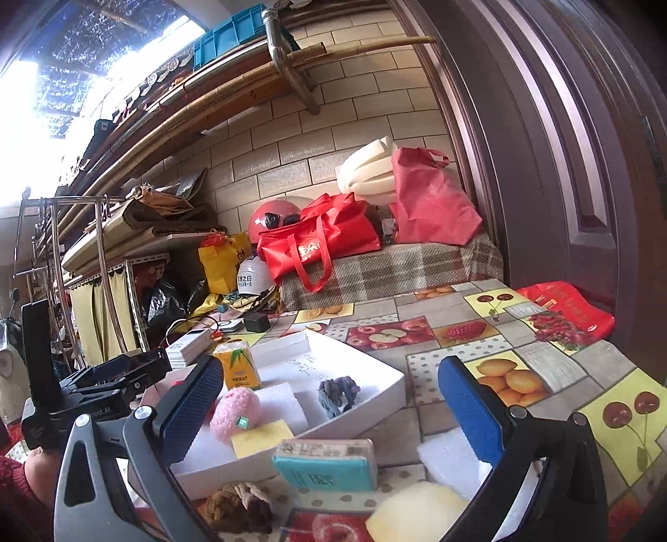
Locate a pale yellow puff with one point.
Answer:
(417, 515)

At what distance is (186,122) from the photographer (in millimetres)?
823

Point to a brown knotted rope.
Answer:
(240,507)

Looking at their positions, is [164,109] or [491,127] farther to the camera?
[164,109]

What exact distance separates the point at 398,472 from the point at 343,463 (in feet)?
0.209

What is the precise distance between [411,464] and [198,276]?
127.2 cm

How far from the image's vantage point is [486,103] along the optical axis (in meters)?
0.568

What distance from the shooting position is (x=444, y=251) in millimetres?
696

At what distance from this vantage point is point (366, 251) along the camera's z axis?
820mm

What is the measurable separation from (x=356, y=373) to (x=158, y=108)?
123.6 cm

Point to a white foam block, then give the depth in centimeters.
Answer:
(282,405), 26.6 centimeters

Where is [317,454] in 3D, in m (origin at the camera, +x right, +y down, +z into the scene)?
(-0.010, 0.124, 0.155)

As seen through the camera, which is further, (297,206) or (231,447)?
(297,206)

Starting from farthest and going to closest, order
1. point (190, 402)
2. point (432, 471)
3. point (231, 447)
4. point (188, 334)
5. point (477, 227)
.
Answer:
point (477, 227) > point (188, 334) > point (231, 447) > point (432, 471) > point (190, 402)

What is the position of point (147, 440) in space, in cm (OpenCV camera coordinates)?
(-5.2, 4.5, 4.9)

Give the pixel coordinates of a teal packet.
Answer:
(329, 469)

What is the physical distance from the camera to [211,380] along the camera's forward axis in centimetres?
9.5

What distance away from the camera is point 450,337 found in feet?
1.252

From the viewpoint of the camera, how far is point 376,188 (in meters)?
0.834

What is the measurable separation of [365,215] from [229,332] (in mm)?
565

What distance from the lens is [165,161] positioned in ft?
4.204
